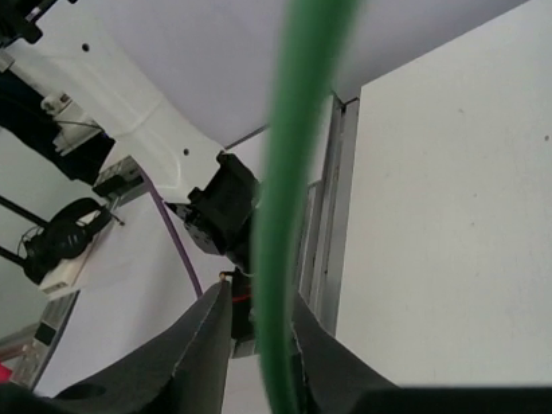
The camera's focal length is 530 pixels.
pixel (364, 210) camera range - 0.564 meters
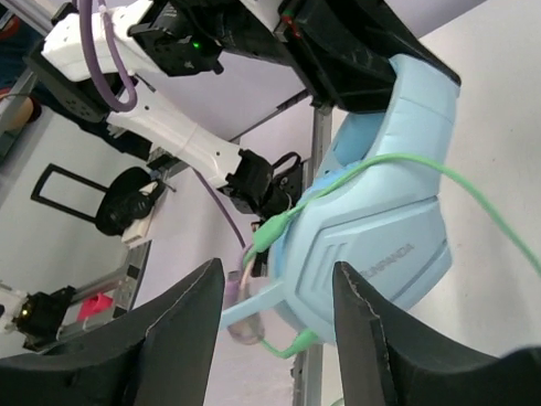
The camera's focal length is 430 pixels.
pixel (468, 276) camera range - 0.486 meters
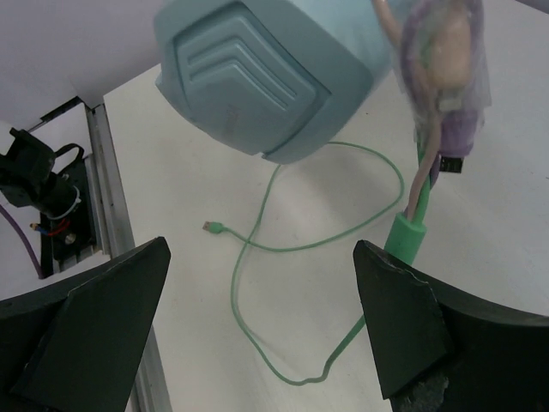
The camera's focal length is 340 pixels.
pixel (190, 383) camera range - 0.368 meters
